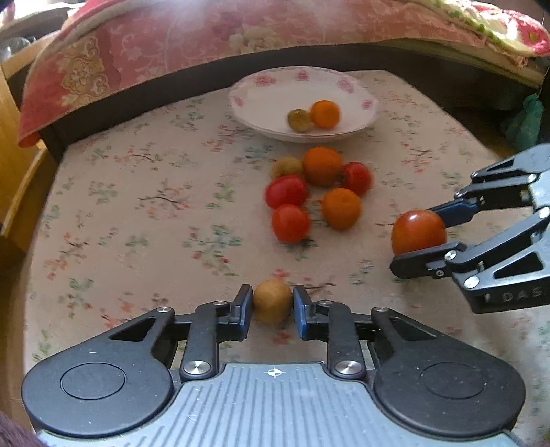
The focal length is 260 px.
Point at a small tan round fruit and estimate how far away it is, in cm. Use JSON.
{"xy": [272, 301], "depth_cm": 14.2}
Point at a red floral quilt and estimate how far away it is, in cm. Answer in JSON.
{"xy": [206, 37], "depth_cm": 27.8}
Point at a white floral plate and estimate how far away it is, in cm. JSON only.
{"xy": [265, 99], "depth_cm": 30.0}
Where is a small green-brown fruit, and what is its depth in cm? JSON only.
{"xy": [298, 119], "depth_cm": 24.8}
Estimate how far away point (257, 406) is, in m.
0.044
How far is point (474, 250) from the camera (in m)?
0.101
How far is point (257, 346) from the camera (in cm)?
15.2
